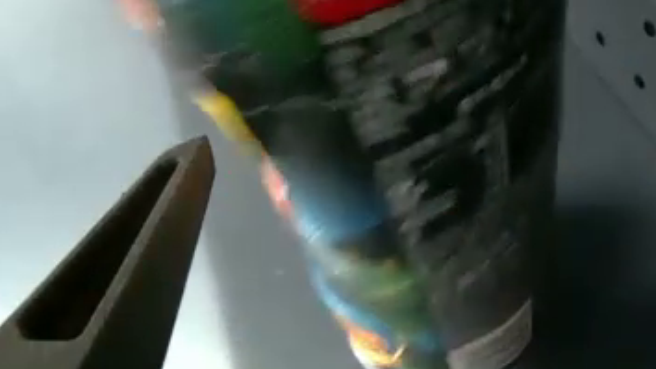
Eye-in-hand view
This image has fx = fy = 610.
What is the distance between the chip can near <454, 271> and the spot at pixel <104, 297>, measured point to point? About 6.6 cm
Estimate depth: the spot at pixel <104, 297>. About 8.6 cm
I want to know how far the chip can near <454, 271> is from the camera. About 12.2 cm
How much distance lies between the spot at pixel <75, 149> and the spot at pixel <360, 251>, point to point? About 22.9 cm
